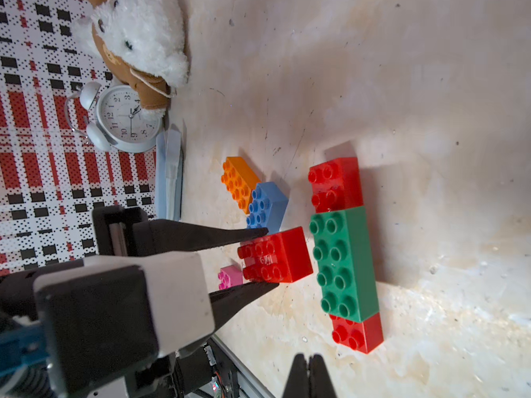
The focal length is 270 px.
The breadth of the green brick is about 3.5 centimeters.
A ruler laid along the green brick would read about 6.3 centimeters.
